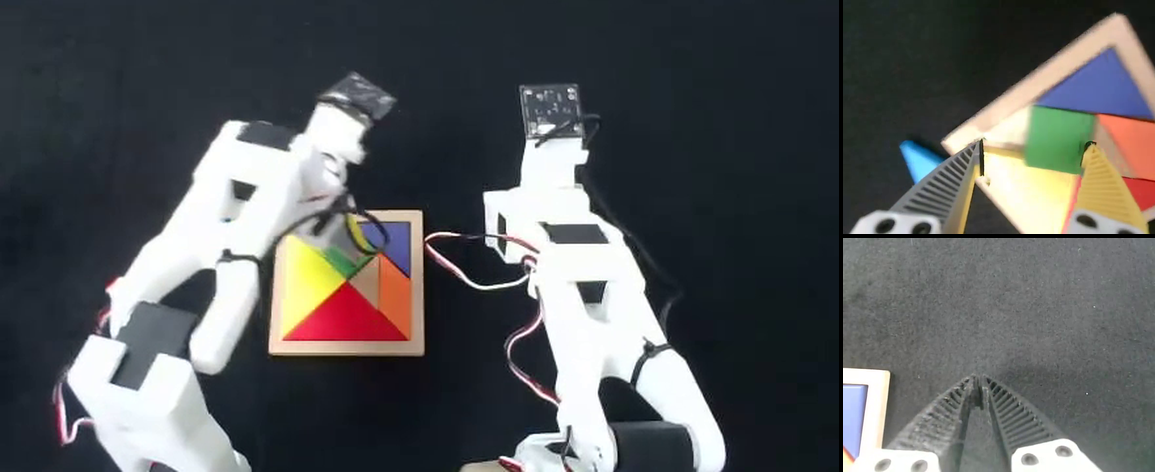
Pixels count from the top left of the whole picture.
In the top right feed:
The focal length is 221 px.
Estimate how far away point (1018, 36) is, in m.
0.120
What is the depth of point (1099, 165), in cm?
10.5
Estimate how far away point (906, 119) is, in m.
0.141
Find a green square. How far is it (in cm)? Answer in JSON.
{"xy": [1059, 138], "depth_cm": 13.1}
